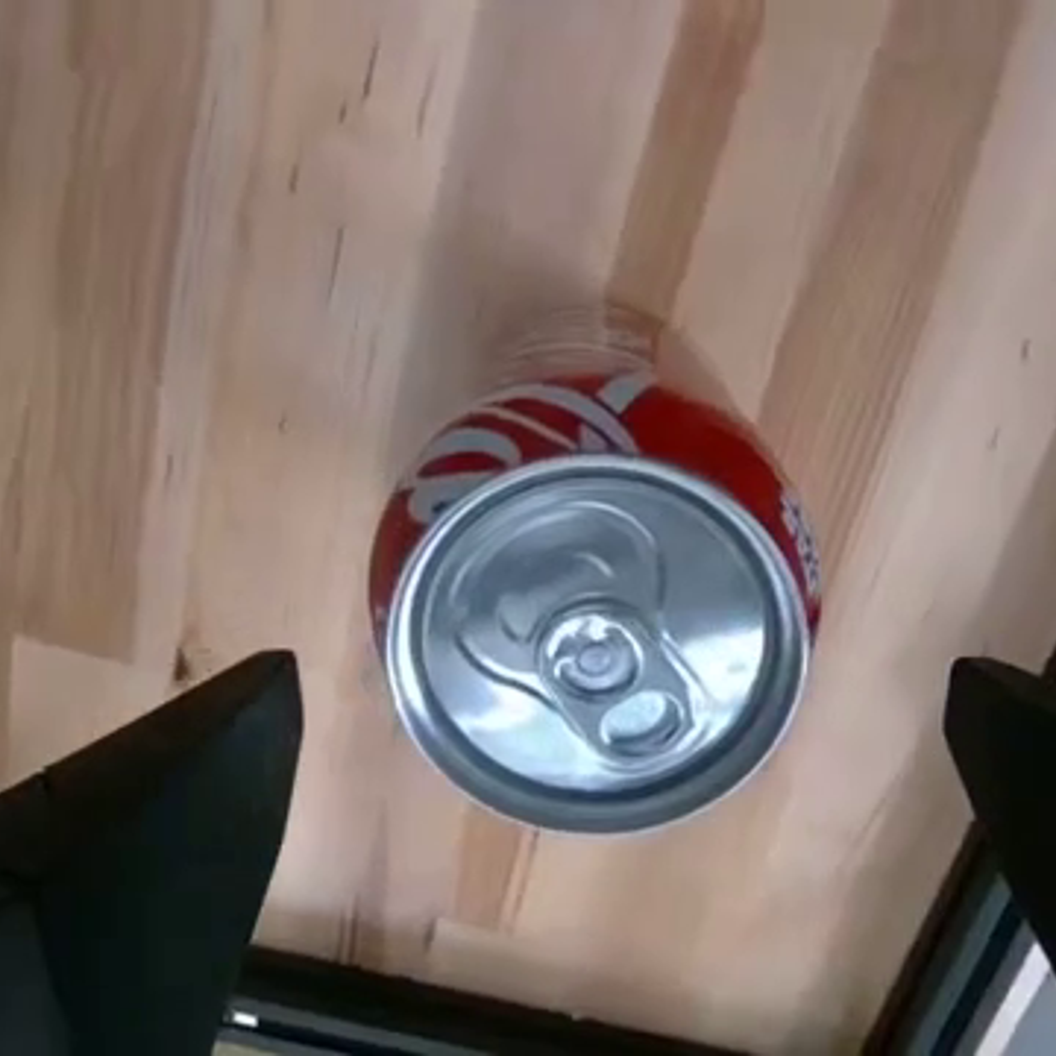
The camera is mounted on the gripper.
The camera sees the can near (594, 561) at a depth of 118 mm.
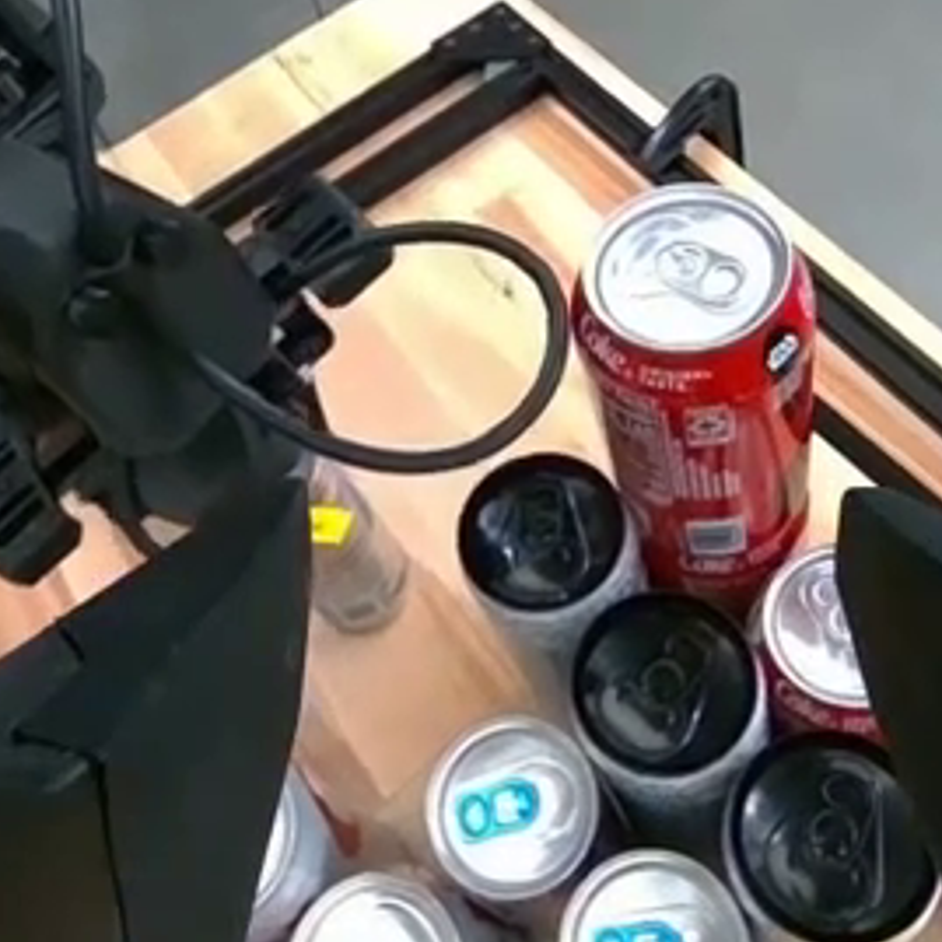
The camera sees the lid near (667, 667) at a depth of 326 mm.
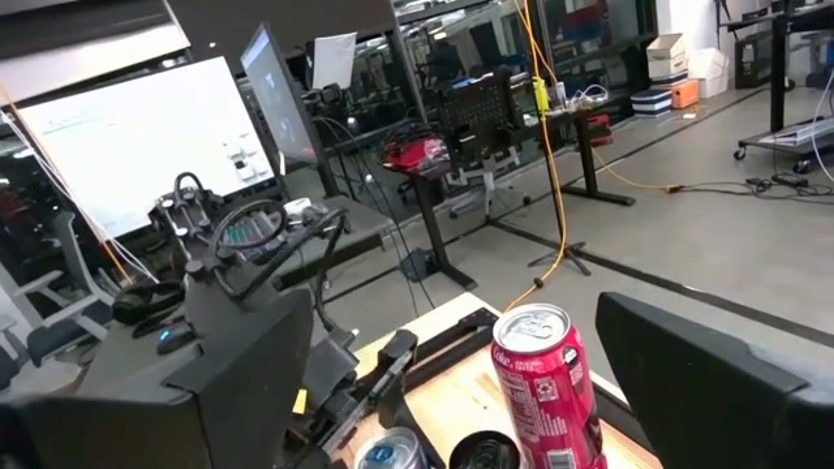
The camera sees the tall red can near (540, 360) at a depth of 274 mm.
